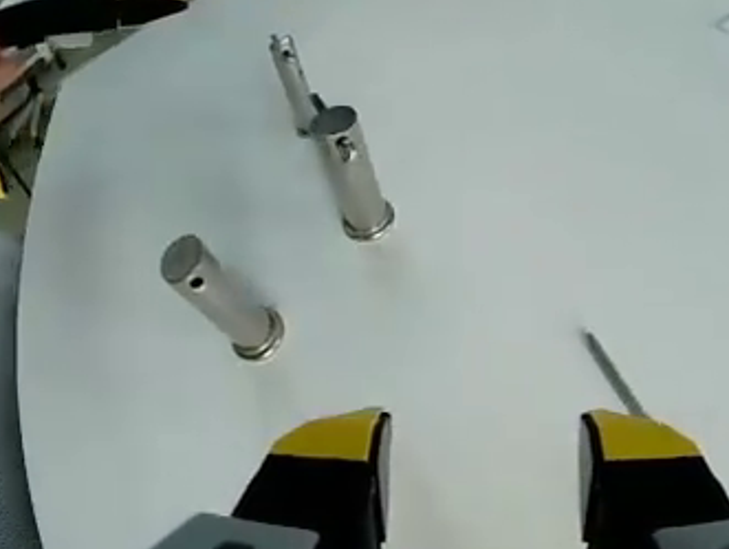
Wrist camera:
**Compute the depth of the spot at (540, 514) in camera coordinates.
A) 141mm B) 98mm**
A)

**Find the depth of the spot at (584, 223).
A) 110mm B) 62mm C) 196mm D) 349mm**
C)

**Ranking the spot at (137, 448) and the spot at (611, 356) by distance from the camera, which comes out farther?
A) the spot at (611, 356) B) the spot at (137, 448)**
B)

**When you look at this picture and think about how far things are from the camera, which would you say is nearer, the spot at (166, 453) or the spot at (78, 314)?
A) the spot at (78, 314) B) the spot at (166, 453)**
B)

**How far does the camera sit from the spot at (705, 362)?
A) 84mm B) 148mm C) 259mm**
B)

